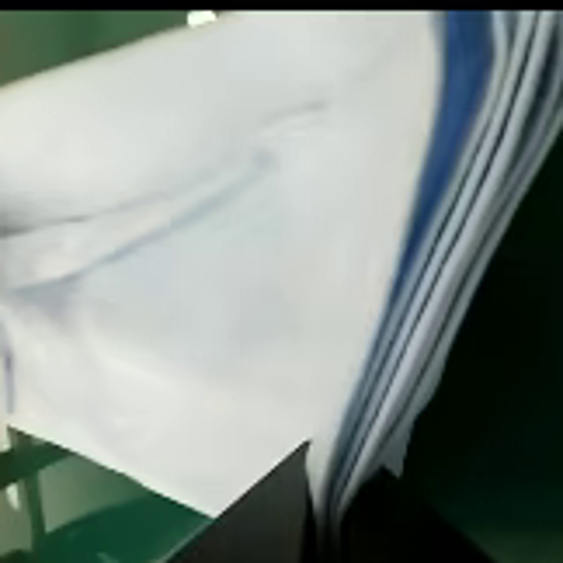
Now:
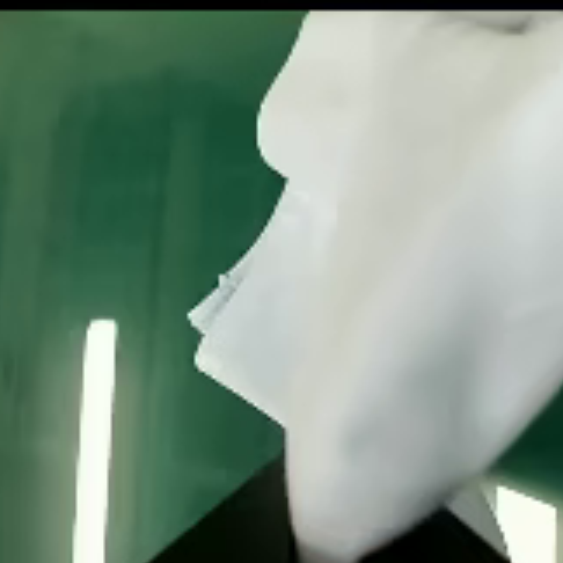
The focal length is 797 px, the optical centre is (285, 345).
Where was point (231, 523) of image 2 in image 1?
on the gripper
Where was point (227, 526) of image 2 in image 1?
on the gripper
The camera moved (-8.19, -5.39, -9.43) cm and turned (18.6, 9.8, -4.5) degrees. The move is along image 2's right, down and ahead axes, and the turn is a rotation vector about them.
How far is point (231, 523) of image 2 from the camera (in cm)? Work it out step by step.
In image 1: it moves with the camera, so can't triangulate
Depth by eye ~ 12.8 cm
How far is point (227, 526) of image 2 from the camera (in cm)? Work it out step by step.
In image 1: it moves with the camera, so can't triangulate
Depth by eye ~ 12.6 cm
